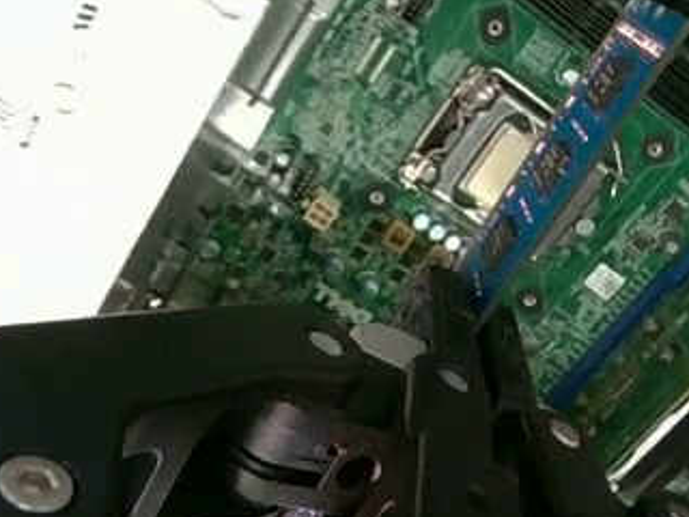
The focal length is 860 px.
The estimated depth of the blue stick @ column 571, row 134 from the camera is 15 centimetres.
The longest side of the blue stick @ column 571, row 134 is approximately 6 centimetres.
